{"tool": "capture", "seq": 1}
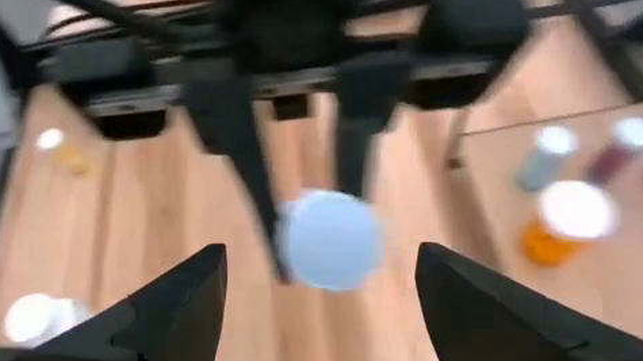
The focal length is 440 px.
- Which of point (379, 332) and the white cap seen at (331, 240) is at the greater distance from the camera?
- Point (379, 332)
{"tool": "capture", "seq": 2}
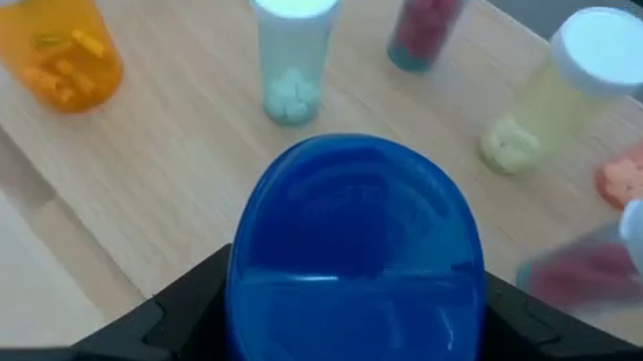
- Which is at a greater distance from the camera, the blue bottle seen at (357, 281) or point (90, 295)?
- Point (90, 295)
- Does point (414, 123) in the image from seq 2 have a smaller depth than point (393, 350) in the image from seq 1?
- Yes
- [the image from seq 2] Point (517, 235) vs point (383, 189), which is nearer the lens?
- Point (383, 189)
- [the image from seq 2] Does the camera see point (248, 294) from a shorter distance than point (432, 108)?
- Yes
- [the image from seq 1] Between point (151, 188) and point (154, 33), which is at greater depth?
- Point (154, 33)
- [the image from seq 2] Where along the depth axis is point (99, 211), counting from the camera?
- 15.6 centimetres
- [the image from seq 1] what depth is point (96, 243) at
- 46.0 centimetres
